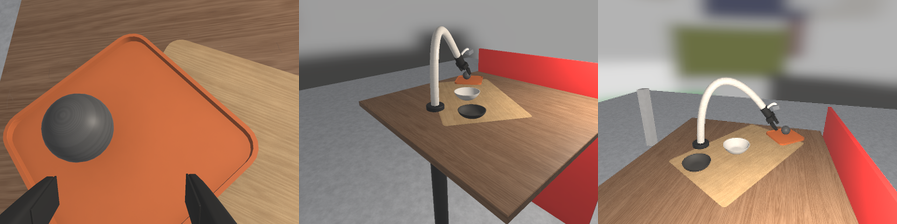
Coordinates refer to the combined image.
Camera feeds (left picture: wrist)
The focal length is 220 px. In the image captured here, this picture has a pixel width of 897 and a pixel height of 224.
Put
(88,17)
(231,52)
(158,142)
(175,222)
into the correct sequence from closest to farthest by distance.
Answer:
(175,222) < (158,142) < (231,52) < (88,17)

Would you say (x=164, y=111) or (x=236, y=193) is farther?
(x=164, y=111)

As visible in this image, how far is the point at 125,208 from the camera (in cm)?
18.1

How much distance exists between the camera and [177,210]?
6.90 inches

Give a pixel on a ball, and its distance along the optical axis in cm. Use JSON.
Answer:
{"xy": [77, 127], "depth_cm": 15.6}

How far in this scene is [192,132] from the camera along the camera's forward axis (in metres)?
0.198

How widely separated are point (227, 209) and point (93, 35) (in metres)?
0.229

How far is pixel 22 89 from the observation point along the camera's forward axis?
248 mm

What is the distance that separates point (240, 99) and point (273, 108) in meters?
0.029

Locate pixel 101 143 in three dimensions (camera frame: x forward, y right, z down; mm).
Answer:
(170, -37, 24)

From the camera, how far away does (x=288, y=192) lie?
0.564 feet

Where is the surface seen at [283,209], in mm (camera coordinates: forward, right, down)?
(168, 102, 74)

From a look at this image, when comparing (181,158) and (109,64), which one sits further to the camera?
(109,64)

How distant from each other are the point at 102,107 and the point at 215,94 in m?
0.109

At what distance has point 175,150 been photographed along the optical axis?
0.636ft

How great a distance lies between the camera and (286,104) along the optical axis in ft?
0.653

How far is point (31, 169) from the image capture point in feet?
0.675

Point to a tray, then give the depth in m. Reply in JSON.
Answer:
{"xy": [142, 143], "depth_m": 0.200}

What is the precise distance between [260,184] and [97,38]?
22.6 cm
